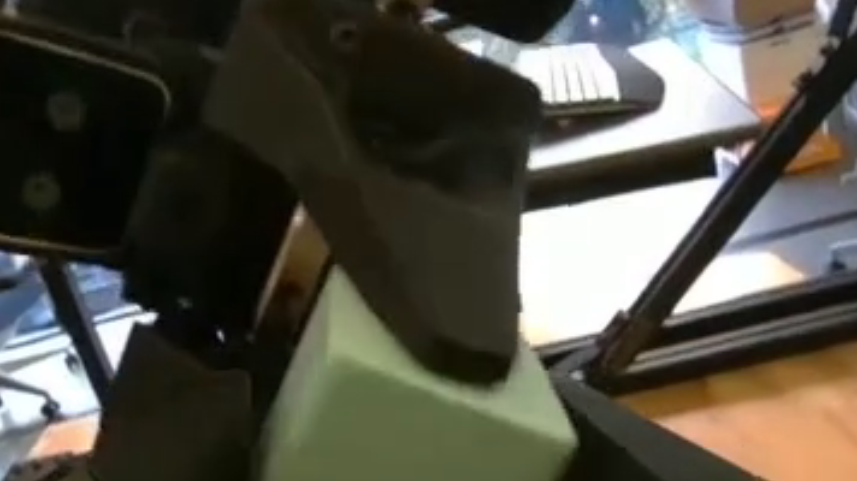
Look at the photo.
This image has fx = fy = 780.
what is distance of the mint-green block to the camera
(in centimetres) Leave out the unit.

8.3

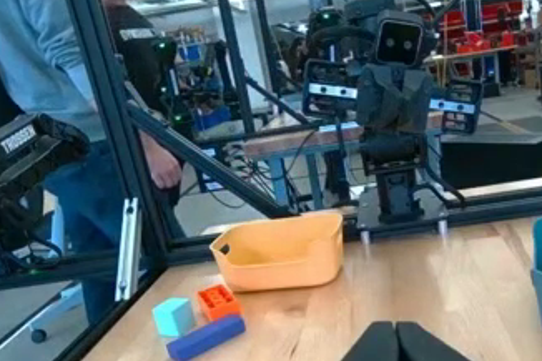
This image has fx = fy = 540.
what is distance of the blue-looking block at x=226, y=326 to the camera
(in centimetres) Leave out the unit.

53.5

